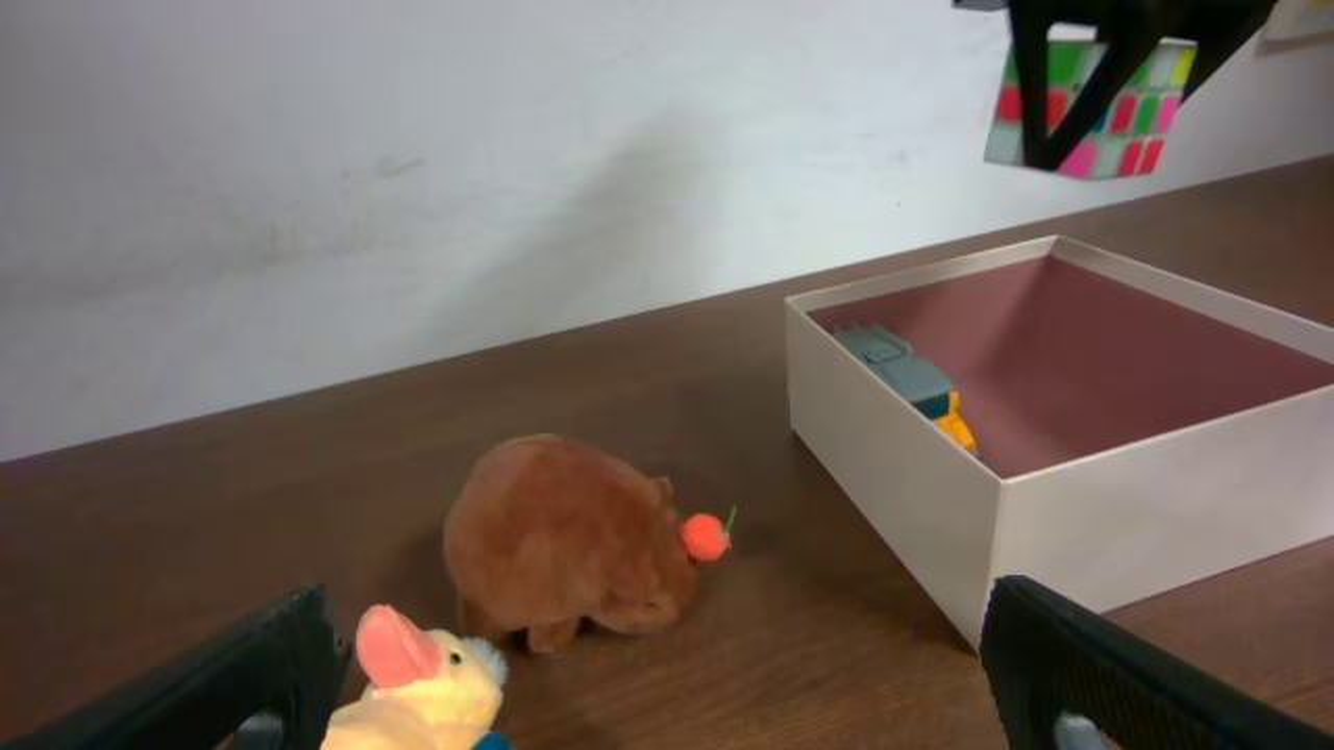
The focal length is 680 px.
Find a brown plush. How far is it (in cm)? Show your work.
Location: (563, 523)
Endpoints: (448, 561), (679, 516)
Apparent size = sqrt((679 - 448)^2 + (561 - 516)^2) = 235 px
Real size: about 10.3 cm
Distance from the camera = focal length * real size / apparent size = 680 * 10.3 / 235 = 29.8 cm
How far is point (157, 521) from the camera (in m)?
0.443
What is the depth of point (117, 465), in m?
0.512
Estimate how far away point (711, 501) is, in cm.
39.1
